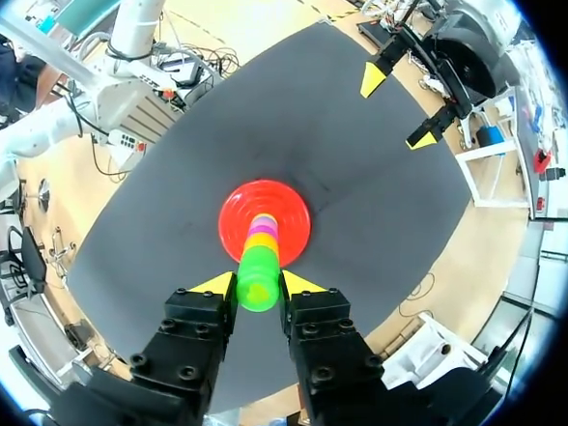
- Calculate the distance from the surface at (169, 322) to the surface at (248, 321). In cm, please.
- 38.3 cm.
- Calculate the distance from the surface at (123, 58) to the surface at (273, 96). In cm, please.
- 40.1 cm.
- Calculate the distance from the surface at (181, 119) to the surface at (234, 348). In cm, please.
- 54.0 cm.
- What's the z-distance of the surface at (123, 58) from the camera? In cm, please.
- 26.5 cm.
- How much distance separates the camera from the surface at (169, 322)? In cm, please.
- 6.7 cm.
- Along the viewing direction, how far away is the surface at (277, 290)? In cm, please.
- 10.4 cm.
- From the camera, how far is the surface at (248, 321)? In cm, please.
- 39.8 cm.
